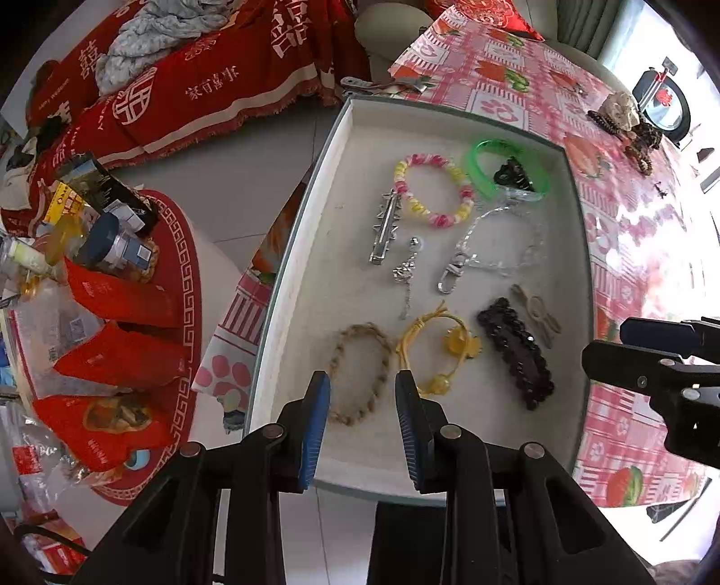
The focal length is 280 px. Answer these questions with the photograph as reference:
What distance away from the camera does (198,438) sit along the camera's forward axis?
370 millimetres

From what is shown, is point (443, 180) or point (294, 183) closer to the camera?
point (443, 180)

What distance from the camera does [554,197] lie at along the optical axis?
0.19 metres

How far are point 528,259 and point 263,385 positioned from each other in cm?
20.6

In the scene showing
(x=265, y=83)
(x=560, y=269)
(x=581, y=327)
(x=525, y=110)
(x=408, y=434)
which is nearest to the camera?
(x=408, y=434)

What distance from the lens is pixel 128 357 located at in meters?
0.25

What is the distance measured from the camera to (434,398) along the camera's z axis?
16.5cm

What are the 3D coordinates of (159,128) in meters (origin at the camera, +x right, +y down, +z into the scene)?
(-0.840, -0.741, 0.725)

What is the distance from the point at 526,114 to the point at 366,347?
0.33 meters

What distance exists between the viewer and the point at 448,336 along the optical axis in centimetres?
17.1

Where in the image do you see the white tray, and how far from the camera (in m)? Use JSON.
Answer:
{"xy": [314, 215], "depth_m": 0.190}

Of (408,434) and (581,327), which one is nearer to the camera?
(408,434)

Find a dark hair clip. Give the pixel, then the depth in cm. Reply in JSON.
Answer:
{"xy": [515, 352], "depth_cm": 16.3}

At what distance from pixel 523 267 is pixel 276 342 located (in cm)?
18.2

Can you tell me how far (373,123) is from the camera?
217mm

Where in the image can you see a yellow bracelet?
(438, 345)

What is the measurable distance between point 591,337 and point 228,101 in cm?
116.6

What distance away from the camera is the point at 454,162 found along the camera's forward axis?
0.21 metres

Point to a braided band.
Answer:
(361,374)

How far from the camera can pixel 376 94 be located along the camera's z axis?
0.822 ft

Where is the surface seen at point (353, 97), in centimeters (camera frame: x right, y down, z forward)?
(-0.8, -18.7, 19.5)
